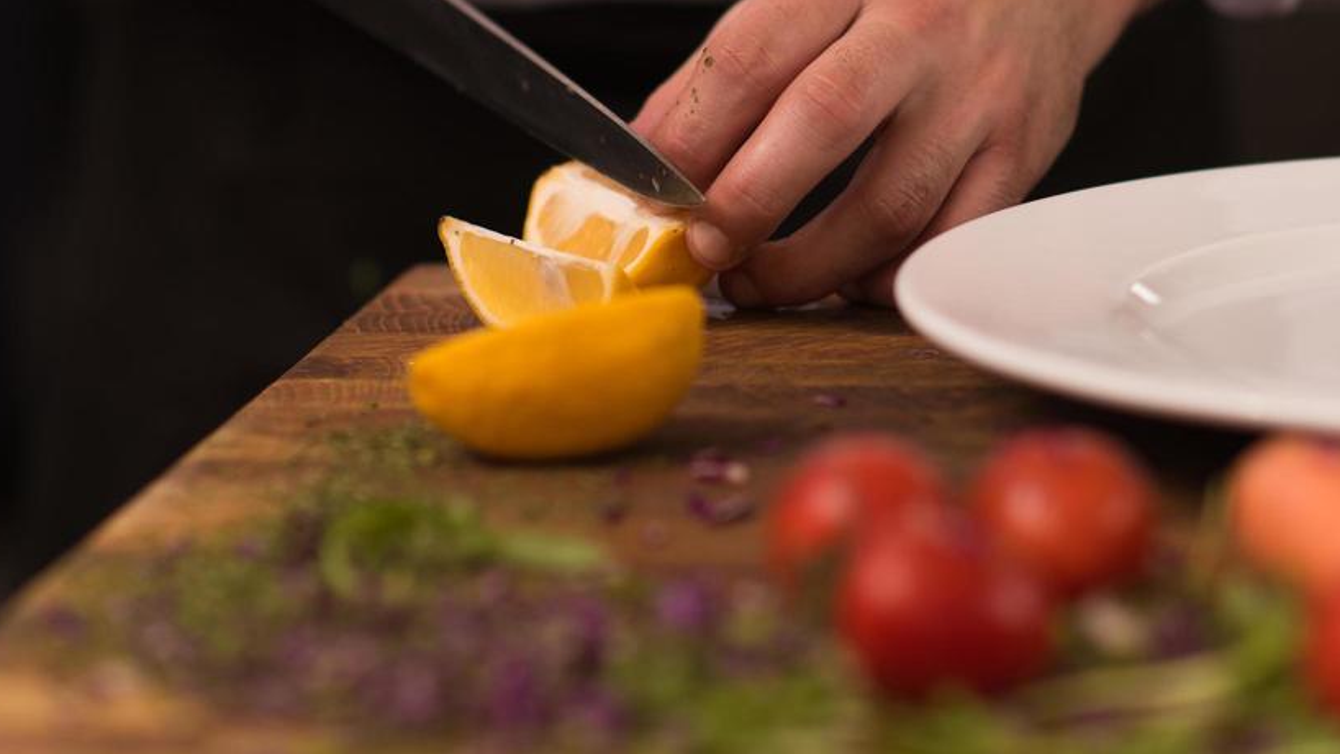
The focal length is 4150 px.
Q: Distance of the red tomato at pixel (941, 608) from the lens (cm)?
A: 75.6
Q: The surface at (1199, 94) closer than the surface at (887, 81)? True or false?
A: false
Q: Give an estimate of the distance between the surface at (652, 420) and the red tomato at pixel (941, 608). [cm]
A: 21.7
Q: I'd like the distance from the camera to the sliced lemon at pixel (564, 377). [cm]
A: 93.3
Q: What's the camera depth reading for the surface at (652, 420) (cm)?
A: 96.2
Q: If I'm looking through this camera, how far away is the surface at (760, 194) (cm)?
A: 107.3
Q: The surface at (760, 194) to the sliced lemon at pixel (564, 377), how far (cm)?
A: 14.9
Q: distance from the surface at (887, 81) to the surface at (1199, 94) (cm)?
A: 38.4
